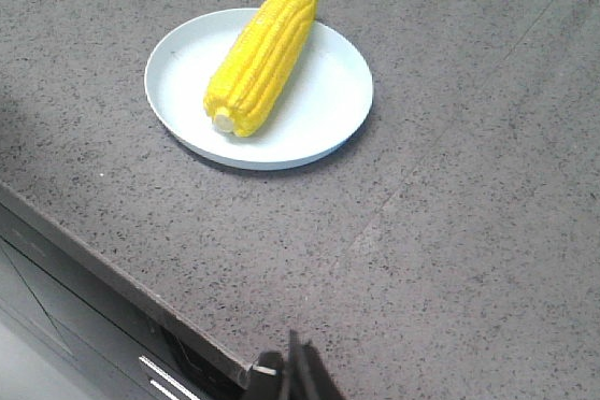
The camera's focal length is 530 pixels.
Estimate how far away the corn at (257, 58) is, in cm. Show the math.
True size ≈ 4.8 cm
Opposite edges: (233, 46), (289, 76)
Apparent size = √((289 - 233)² + (76 - 46)²) = 64 px
Distance from the camera = focal length · true size / apparent size = 530 · 4.8 / 64 = 39.8 cm
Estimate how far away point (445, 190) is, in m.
0.405
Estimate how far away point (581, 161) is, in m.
0.434
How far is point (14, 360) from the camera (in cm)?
109.8
